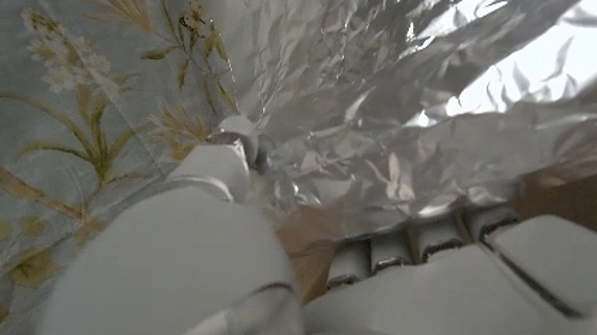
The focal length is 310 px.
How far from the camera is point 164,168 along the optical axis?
0.445 metres

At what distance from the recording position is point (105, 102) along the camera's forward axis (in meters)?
0.419

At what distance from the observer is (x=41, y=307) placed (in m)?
0.328

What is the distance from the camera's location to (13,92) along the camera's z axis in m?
0.362

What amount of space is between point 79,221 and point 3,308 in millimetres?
86

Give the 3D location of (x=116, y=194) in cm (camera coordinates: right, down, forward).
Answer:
(-20.2, 3.0, 39.6)

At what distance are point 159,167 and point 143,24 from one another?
19.4cm

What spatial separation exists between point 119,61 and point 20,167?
0.165 meters

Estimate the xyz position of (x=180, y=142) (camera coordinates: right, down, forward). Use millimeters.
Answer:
(-158, -30, 471)

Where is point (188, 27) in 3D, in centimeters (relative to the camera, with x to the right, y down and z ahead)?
(-16.8, -20.3, 55.4)

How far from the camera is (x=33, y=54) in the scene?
1.263 ft

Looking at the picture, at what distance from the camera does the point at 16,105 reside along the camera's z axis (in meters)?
0.360

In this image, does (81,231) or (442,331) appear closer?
(442,331)

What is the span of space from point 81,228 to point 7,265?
0.192 feet

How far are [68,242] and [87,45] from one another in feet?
0.704

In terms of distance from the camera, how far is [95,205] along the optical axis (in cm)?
37.8

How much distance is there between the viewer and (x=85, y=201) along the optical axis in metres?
0.374

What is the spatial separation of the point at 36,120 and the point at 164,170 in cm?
12.6

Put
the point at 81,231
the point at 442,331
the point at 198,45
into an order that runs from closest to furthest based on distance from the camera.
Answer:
the point at 442,331
the point at 81,231
the point at 198,45

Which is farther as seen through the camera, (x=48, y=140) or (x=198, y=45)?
(x=198, y=45)

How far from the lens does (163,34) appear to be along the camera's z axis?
0.513 meters

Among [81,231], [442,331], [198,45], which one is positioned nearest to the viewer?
[442,331]
